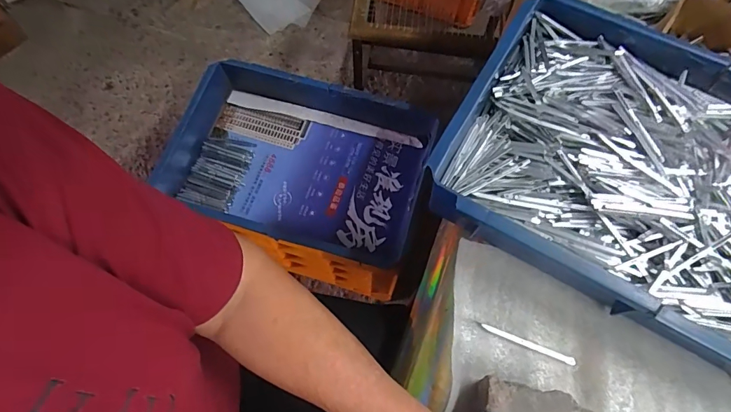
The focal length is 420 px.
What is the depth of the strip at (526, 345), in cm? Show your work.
Edge pixels: (478, 324), (576, 363)
True size ~ 9.9 cm
Size in the image = sqrt((576 - 478)**2 + (363 - 324)**2) = 105 px
Distance = focal length * true size / size in the image = 420 * 9.9 / 105 = 39.6 cm
